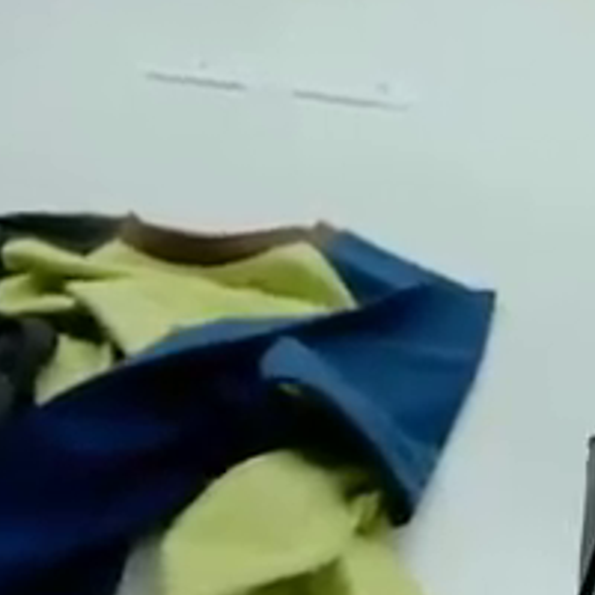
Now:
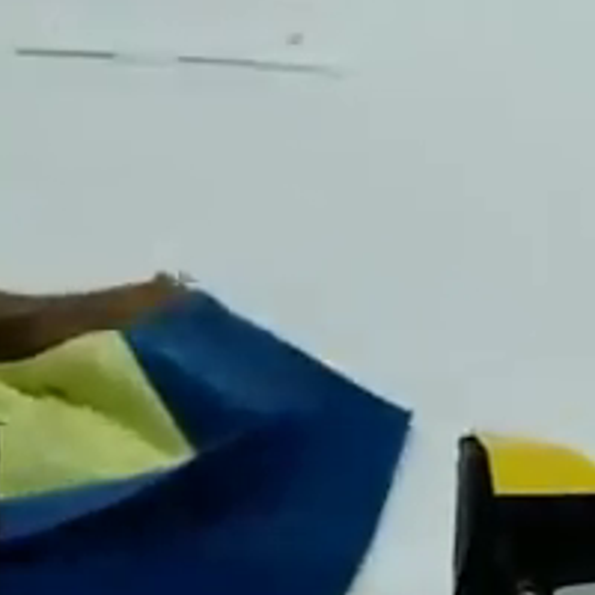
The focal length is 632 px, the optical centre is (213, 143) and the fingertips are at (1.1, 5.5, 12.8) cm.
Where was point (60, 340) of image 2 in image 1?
[264, 249]
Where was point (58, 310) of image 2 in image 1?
[253, 235]
